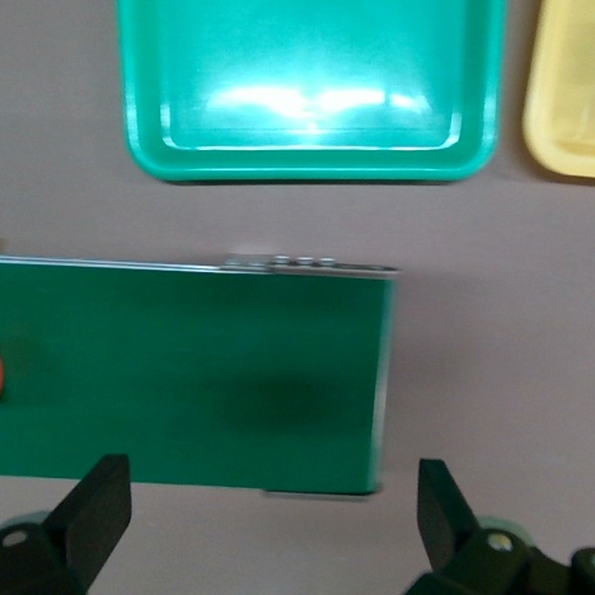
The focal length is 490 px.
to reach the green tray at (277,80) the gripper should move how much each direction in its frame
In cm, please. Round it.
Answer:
Left: 1 centimeter / up: 19 centimeters / forward: 21 centimeters
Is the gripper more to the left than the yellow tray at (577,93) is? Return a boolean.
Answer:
True
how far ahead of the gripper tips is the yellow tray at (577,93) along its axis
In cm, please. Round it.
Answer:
20 centimeters
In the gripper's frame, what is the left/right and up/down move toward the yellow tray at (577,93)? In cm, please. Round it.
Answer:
Right: 20 centimeters / up: 18 centimeters
